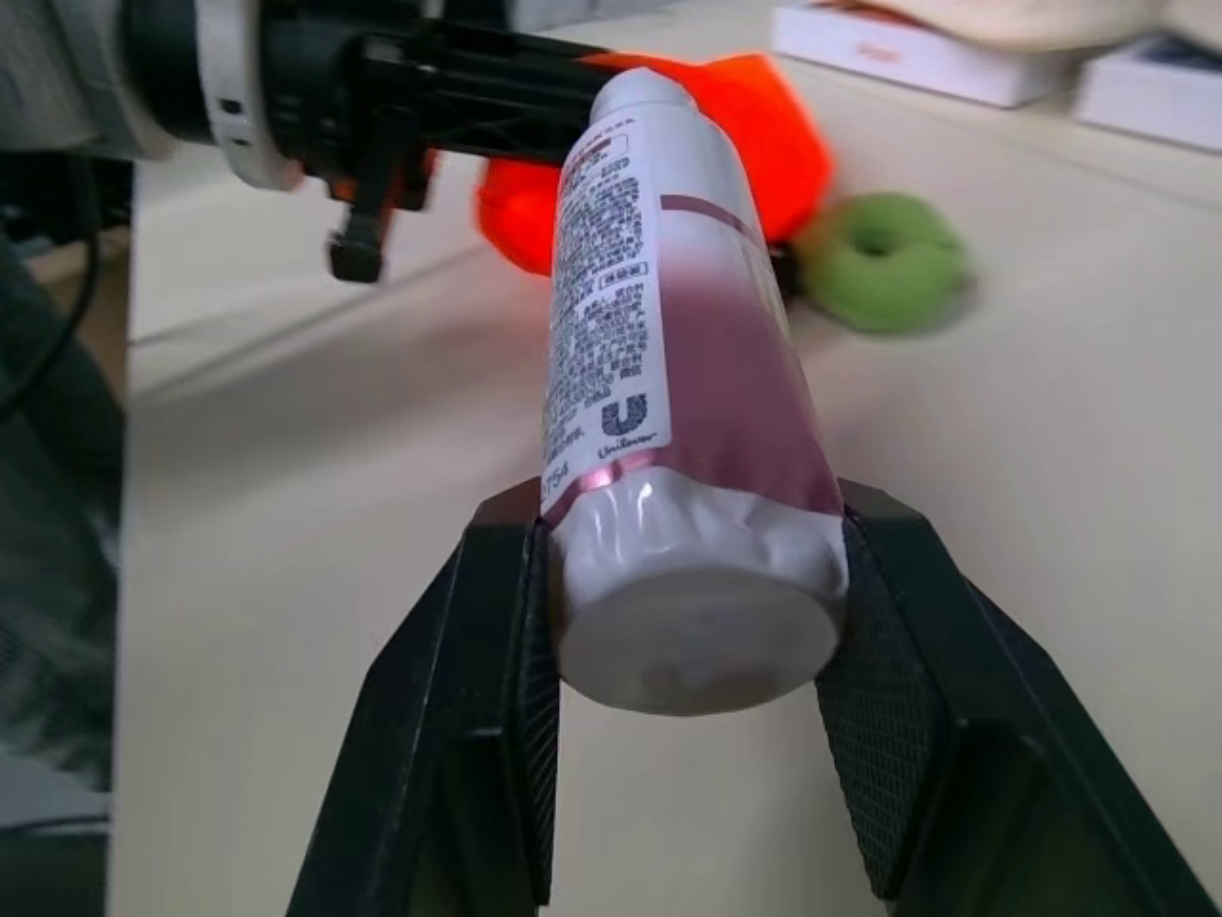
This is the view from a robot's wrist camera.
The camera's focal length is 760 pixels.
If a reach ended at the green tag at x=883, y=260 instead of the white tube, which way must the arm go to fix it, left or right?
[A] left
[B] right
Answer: [A]
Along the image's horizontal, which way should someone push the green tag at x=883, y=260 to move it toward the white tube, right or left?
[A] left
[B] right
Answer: [A]
